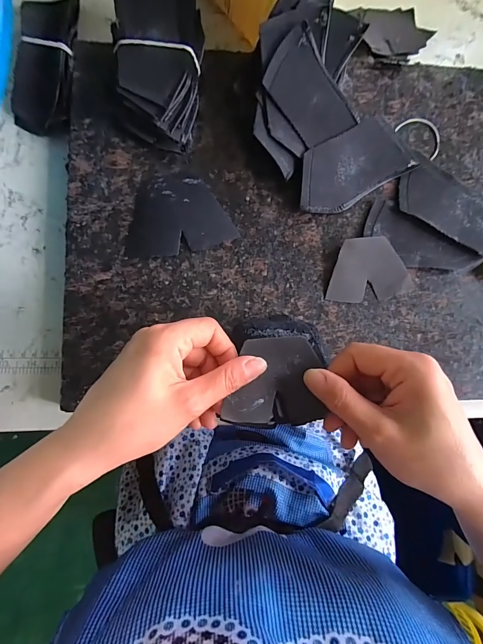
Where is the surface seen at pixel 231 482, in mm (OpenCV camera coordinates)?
(-11, 181, 370)

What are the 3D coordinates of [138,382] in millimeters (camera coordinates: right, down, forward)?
(-63, 37, 202)

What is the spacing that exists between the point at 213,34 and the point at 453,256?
35.5 cm

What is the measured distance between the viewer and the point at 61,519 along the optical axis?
1.012 meters

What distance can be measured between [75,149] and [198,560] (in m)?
0.381

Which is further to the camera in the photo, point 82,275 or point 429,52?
point 429,52

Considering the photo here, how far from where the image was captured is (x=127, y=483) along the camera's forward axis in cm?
42.7

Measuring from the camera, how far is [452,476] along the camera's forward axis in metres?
0.201

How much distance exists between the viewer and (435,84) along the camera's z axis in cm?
35.5

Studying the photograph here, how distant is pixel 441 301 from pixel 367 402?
0.591 feet

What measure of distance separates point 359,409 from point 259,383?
0.234ft

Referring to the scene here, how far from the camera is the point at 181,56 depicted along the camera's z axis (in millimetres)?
289

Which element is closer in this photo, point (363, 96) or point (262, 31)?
point (262, 31)

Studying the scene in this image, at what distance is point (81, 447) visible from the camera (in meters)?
0.194

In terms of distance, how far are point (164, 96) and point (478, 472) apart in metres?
0.365

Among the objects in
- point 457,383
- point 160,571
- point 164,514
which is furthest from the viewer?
point 164,514

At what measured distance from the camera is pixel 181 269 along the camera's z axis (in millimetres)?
313

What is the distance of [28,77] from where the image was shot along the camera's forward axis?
1.058ft

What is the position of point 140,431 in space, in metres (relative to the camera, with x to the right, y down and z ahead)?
(-0.062, 0.067, 0.201)

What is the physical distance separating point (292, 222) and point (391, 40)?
0.238m

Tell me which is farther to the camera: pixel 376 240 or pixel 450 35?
pixel 450 35

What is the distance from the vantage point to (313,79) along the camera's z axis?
0.307 m

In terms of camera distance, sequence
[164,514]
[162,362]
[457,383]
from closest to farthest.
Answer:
1. [162,362]
2. [457,383]
3. [164,514]
